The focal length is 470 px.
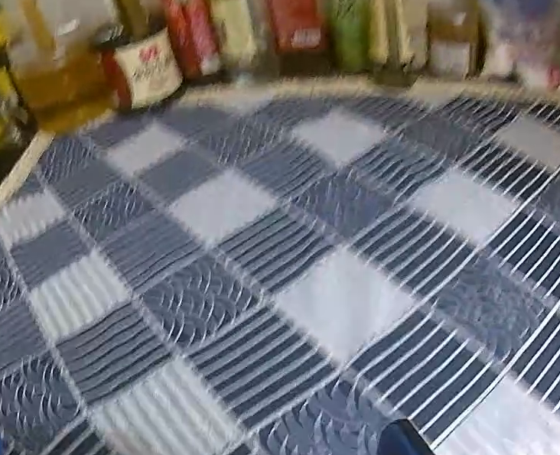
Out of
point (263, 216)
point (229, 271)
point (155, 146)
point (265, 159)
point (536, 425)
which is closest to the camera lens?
point (536, 425)

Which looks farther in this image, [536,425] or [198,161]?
[198,161]

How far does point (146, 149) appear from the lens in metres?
0.500

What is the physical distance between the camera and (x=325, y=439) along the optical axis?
245 mm

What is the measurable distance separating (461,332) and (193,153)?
0.316 meters

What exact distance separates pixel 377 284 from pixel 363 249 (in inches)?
1.39

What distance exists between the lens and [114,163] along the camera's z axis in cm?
49.1

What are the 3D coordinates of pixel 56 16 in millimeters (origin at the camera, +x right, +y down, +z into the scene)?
(-260, -276, 499)

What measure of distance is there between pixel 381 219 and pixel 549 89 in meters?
0.335

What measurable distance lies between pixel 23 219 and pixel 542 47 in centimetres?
63.3

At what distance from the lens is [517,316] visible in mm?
290

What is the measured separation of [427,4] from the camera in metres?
0.519

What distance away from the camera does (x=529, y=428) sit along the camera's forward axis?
232 millimetres

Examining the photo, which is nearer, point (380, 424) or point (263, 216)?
point (380, 424)

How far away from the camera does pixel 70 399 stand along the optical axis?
0.276 meters

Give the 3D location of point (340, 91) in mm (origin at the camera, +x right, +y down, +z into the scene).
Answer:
(75, -160, 536)

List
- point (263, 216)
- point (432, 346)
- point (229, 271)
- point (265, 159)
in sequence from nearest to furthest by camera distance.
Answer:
point (432, 346) → point (229, 271) → point (263, 216) → point (265, 159)

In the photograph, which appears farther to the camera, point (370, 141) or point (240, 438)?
point (370, 141)

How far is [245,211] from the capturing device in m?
0.399

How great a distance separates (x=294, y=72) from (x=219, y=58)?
0.314 feet

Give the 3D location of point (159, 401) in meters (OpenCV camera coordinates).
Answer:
(-0.074, 0.108, 0.272)

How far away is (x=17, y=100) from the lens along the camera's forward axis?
59.1 centimetres

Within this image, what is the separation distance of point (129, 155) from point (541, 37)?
0.511m
